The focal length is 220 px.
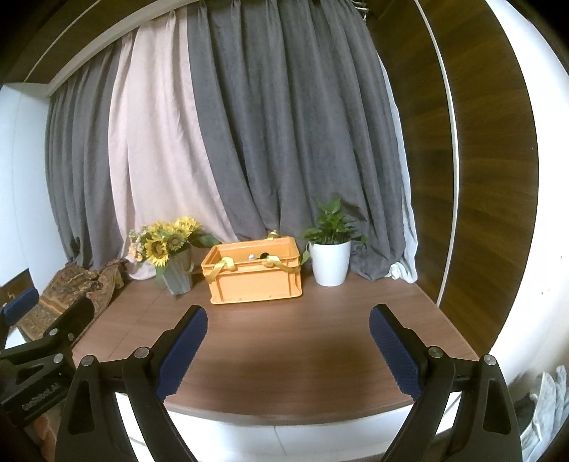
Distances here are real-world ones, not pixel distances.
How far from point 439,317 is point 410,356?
21.65 inches

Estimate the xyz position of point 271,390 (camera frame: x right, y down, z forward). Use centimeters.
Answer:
(-2.9, 27.0, 34.0)

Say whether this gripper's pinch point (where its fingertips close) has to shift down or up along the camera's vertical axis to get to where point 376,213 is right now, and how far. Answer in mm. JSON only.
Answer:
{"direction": "up", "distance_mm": 130}

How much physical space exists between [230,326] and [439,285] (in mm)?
586

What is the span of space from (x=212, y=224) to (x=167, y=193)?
0.218 m

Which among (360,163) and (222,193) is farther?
(222,193)

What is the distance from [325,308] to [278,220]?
372 mm

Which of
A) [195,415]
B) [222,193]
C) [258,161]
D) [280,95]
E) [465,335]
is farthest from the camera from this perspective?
[222,193]

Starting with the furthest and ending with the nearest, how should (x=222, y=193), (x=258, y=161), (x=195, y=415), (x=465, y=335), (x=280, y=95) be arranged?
1. (x=222, y=193)
2. (x=258, y=161)
3. (x=280, y=95)
4. (x=465, y=335)
5. (x=195, y=415)

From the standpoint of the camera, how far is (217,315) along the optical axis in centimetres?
58.1

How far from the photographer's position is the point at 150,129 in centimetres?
62.3

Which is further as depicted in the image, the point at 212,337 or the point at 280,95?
the point at 280,95

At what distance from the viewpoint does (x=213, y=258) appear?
26.42 inches

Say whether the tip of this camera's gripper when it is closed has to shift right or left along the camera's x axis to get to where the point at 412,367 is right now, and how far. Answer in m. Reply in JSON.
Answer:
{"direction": "right", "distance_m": 0.044}

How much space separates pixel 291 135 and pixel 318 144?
0.099 m

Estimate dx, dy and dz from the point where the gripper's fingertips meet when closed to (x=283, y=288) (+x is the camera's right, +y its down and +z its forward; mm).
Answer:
(-11, 91, 506)

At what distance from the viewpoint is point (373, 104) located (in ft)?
1.696

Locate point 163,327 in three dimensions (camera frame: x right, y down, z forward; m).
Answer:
(-0.355, 0.238, 0.522)

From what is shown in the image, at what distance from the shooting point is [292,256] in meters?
0.619

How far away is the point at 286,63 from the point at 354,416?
0.967 m

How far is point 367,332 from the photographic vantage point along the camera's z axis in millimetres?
466

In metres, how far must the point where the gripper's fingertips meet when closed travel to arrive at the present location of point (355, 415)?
0.318

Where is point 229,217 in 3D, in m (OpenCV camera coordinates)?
(-0.228, -0.108, 0.844)

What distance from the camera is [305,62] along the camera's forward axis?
547 mm

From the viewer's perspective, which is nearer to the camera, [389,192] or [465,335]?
[465,335]

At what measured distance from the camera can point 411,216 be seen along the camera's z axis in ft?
2.002

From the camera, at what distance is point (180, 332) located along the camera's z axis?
0.079m
